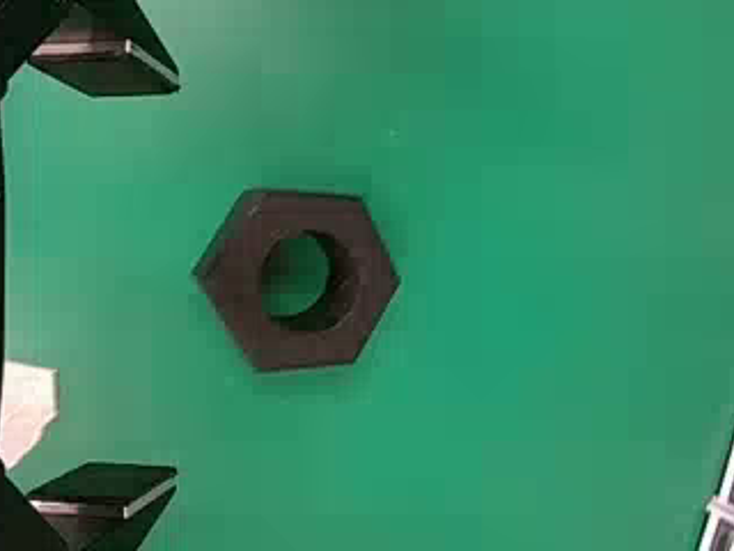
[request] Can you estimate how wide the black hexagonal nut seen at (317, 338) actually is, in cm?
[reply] ~9.7 cm.
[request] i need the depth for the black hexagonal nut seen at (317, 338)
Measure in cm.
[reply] ~24.8 cm.
